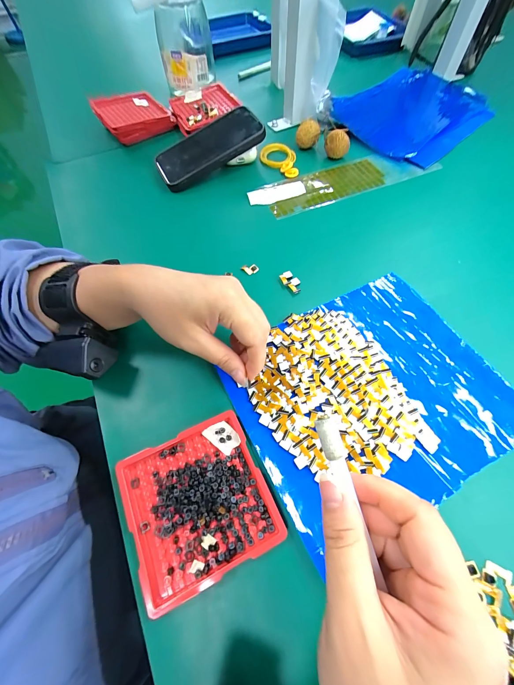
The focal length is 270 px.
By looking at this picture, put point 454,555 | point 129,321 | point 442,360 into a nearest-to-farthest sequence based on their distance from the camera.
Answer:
point 454,555 < point 129,321 < point 442,360

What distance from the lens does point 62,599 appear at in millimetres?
184

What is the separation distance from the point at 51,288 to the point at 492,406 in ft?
1.266

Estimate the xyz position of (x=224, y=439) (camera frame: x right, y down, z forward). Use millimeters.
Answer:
(-27, 81, 224)

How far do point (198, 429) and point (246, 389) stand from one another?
54 mm

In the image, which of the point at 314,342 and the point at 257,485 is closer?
the point at 257,485

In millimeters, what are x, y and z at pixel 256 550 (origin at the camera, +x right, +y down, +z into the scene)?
(0, 144, 187)

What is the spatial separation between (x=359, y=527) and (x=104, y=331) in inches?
9.60

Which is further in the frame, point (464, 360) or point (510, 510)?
point (464, 360)

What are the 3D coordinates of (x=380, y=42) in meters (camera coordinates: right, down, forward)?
(0.285, -0.692, 0.622)

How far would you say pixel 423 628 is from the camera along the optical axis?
0.098 m

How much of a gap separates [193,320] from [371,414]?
0.169 meters

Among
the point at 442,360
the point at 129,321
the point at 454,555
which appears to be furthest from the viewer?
the point at 442,360

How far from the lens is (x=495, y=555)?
18.8cm

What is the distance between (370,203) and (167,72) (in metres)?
0.430

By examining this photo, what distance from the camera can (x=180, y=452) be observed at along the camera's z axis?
0.726 ft

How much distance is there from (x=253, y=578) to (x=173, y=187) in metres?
0.442

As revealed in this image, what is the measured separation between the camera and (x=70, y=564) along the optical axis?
7.76 inches

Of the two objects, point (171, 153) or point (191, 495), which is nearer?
point (191, 495)

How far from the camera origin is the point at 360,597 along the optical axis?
105mm

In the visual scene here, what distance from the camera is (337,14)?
328 millimetres

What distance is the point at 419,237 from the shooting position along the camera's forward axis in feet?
1.625

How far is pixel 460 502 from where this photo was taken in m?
0.204
